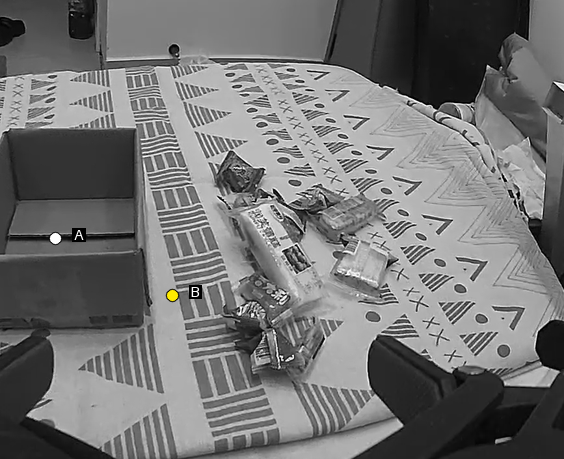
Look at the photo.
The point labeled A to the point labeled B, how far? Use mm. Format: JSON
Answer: {"value_mm": 147}
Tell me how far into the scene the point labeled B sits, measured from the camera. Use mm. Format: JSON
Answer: {"value_mm": 467}
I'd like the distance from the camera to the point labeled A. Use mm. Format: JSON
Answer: {"value_mm": 479}
